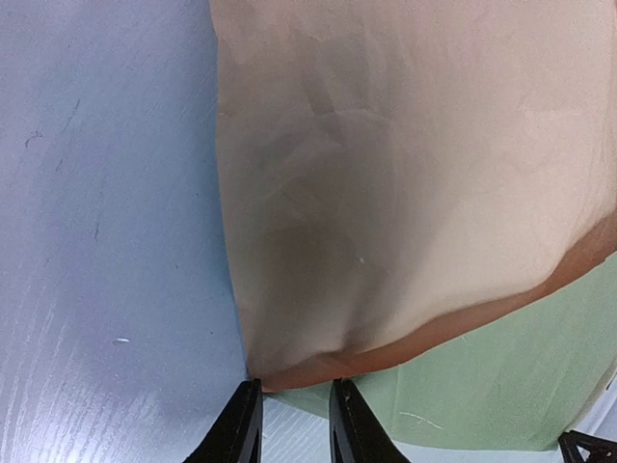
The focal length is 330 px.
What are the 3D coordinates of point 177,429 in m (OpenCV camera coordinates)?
(-0.041, 0.068, 0.090)

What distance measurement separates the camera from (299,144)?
83 millimetres

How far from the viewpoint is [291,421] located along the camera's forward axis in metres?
0.10

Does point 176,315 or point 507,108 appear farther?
point 507,108

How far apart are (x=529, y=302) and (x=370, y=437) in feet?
0.41

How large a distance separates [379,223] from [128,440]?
11.1 centimetres

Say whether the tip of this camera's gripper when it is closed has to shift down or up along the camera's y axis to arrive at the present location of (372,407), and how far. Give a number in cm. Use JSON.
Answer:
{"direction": "down", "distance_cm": 2.0}

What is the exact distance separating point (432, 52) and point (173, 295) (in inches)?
4.21

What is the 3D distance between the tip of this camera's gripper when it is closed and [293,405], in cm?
1.2

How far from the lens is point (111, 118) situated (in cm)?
6.8

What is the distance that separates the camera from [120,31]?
0.06m

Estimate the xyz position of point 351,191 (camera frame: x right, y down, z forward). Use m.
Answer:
(0.014, -0.009, 0.090)

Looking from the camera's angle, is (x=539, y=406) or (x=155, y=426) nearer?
(x=155, y=426)

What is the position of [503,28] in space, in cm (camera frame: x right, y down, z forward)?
(8.4, -8.1, 10.0)

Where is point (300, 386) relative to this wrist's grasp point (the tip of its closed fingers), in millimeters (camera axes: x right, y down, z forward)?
(0, 1, 5)

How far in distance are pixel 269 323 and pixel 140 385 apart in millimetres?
45

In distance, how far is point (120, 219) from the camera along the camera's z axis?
0.243 feet

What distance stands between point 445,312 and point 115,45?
13.6 cm

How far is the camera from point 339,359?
0.332ft

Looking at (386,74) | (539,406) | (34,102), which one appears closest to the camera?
(34,102)

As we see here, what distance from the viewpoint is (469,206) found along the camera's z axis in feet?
0.35

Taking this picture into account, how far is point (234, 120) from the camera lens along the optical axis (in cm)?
7.7

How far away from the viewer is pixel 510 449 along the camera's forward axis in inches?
7.44

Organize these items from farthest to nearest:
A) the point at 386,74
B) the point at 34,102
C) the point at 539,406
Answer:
the point at 539,406 > the point at 386,74 > the point at 34,102

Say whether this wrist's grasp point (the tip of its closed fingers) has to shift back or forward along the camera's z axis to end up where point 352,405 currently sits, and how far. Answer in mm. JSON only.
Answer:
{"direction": "back", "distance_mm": 19}

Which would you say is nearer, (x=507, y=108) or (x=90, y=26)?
(x=90, y=26)

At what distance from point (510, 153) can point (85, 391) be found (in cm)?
17.3
